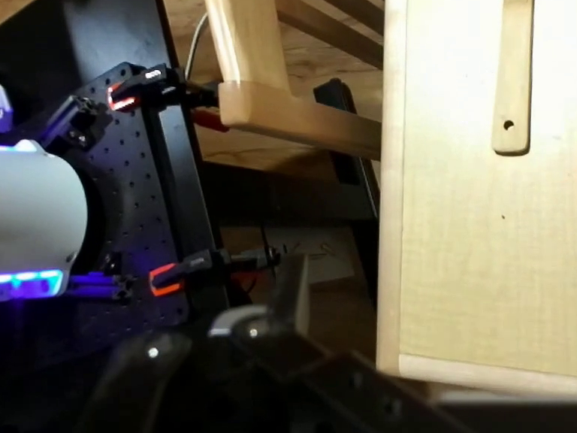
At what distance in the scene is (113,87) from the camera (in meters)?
0.670

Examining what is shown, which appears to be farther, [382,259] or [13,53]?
[13,53]

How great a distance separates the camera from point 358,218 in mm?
1243

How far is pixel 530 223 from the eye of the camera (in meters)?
0.406

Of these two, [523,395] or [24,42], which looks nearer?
[523,395]

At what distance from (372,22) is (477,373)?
40.6 centimetres

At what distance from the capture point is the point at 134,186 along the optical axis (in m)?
0.661

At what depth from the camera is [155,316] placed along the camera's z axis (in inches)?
25.12

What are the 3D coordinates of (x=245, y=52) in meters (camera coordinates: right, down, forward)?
(-0.032, -0.125, 0.428)

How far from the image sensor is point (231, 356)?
0.114m

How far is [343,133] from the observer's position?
510 millimetres

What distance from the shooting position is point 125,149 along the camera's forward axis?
66.9cm

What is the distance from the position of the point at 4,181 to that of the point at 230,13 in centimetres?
32.2

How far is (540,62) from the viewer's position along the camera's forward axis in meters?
0.406

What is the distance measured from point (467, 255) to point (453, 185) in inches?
2.30

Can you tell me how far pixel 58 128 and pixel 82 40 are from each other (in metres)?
0.117

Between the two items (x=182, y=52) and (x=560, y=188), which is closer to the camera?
(x=560, y=188)

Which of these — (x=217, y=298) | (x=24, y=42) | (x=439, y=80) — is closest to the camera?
(x=439, y=80)

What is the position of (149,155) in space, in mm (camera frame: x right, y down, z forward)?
(-157, -70, 652)

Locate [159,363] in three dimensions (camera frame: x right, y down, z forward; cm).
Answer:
(-2.3, 2.7, 10.6)

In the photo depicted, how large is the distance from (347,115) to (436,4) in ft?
0.410

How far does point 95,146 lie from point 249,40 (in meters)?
0.330

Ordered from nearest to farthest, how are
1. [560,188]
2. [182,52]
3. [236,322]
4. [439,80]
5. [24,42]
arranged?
[236,322]
[560,188]
[439,80]
[24,42]
[182,52]
